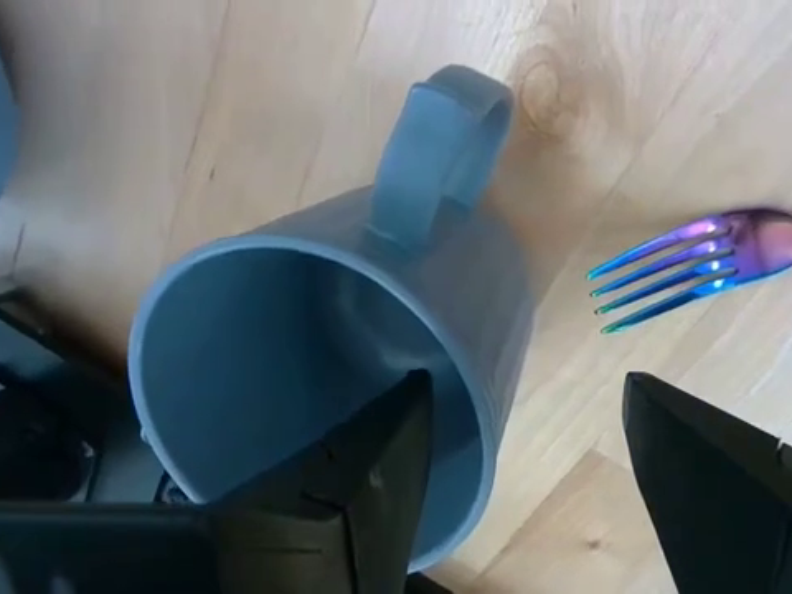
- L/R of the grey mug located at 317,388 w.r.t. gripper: Left
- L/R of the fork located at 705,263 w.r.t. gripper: Right
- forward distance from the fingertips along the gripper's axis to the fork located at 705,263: 0.059 metres
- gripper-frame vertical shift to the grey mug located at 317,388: Down by 0.032 metres
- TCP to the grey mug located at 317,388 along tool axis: 0.060 metres
